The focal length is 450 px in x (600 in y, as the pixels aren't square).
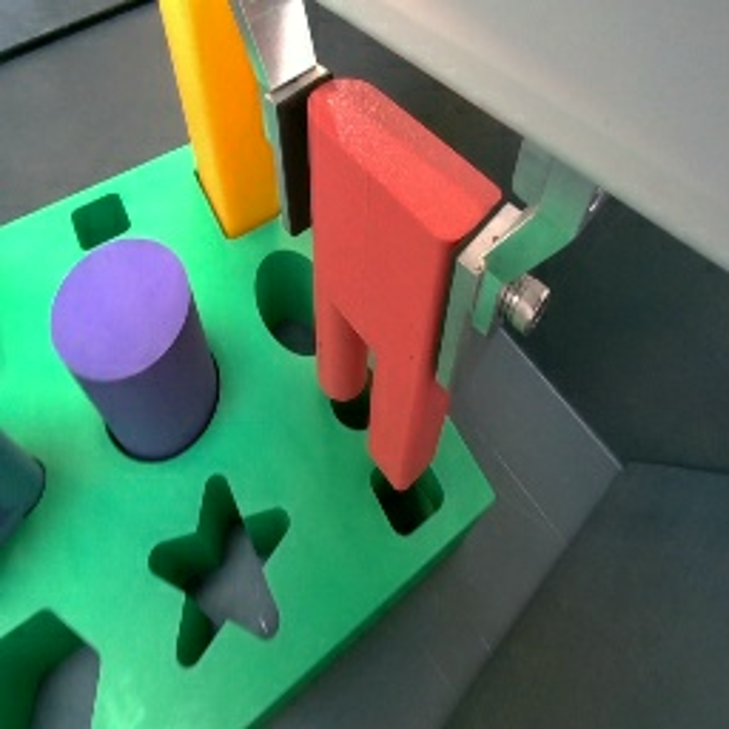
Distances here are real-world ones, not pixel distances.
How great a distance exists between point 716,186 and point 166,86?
407mm

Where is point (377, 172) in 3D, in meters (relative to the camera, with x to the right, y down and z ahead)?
(0.005, -0.037, 0.115)

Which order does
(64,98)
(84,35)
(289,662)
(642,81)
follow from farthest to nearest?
(84,35), (64,98), (289,662), (642,81)

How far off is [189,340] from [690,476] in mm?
248

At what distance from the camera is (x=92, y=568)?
17.5 cm

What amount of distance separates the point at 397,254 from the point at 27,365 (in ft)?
0.622

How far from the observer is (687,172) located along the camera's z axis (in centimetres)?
6.2

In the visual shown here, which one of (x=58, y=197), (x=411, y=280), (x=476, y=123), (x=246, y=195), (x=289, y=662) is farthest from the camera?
(x=58, y=197)

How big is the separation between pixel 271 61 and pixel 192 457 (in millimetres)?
127

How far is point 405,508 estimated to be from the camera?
9.40 inches

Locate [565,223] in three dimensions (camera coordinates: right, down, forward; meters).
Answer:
(0.042, -0.021, 0.088)

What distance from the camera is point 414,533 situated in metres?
0.188

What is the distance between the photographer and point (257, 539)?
0.209 m

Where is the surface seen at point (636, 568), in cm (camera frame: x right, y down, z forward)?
(13.1, 7.1, 20.5)

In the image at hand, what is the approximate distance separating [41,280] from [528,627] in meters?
0.277

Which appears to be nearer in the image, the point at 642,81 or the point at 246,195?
the point at 642,81

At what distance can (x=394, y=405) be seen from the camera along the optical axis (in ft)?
0.501

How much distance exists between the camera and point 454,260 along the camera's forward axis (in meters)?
0.108

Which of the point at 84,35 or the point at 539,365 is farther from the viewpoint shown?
the point at 84,35

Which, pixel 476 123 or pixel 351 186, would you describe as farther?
pixel 476 123

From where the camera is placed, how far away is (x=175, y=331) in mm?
161

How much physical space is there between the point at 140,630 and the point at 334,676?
90 mm

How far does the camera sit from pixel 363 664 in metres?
0.212
